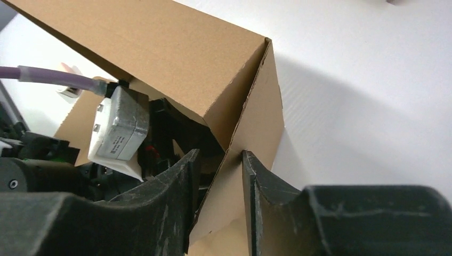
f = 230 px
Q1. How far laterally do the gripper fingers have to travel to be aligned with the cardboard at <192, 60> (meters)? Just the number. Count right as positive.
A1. -0.016

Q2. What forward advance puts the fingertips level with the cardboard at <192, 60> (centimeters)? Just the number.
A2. 3.2

